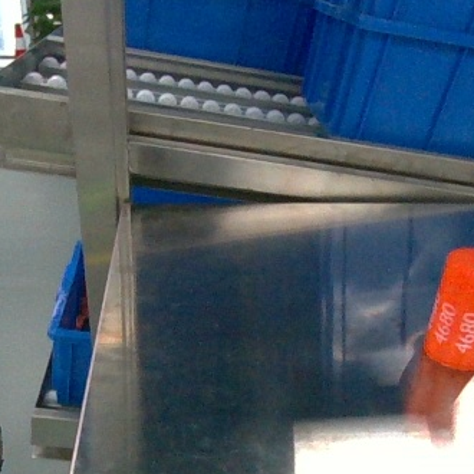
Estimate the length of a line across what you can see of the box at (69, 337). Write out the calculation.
Real size ≈ 25.1 cm
Edge pixels: (64, 273), (76, 403)
Apparent size = √((76 - 64)² + (403 - 273)²) = 131 px
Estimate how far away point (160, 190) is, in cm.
76.5
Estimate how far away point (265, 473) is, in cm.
34.1
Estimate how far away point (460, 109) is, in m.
0.775
